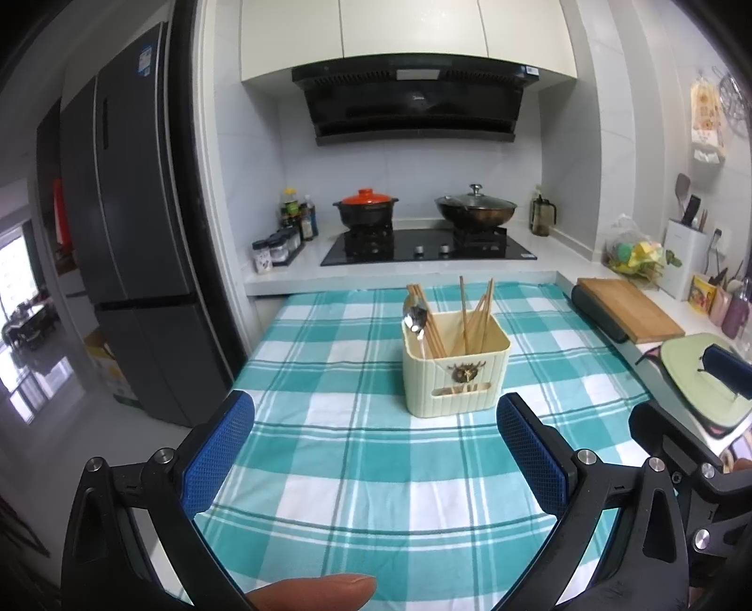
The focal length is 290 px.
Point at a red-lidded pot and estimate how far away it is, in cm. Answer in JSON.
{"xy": [369, 208], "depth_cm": 98.8}
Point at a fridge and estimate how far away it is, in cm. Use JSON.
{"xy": [142, 242], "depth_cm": 77.5}
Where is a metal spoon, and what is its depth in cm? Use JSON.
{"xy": [413, 308], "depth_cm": 47.2}
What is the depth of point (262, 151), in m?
0.98
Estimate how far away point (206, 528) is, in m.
0.27
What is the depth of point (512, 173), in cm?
116.8
